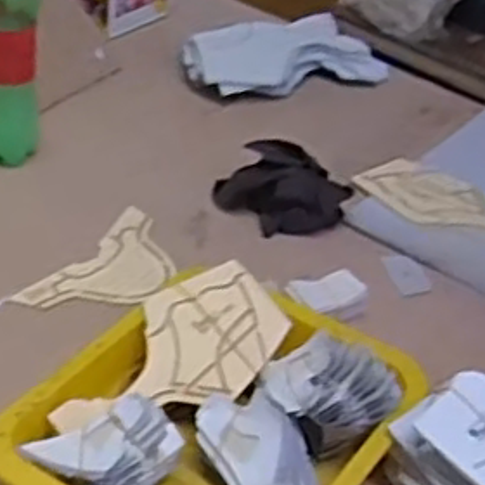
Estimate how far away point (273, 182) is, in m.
0.837
